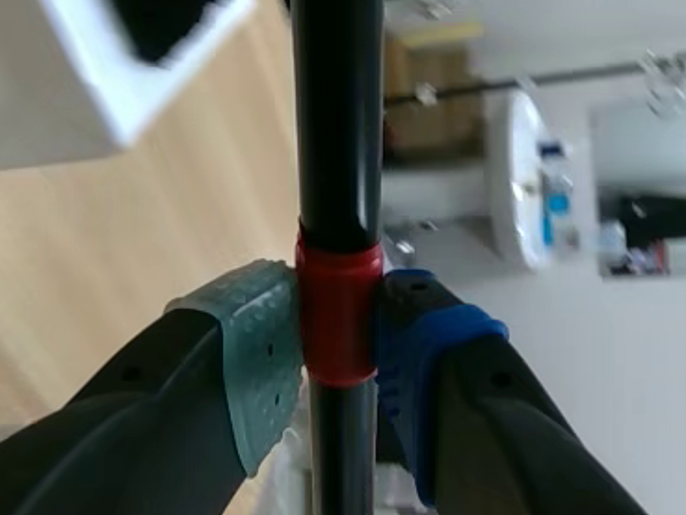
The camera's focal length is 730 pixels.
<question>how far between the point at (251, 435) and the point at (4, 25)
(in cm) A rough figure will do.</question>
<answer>roughly 23 cm</answer>
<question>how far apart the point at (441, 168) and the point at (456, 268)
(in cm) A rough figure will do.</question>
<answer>roughly 41 cm</answer>
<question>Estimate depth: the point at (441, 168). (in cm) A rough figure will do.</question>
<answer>roughly 256 cm</answer>
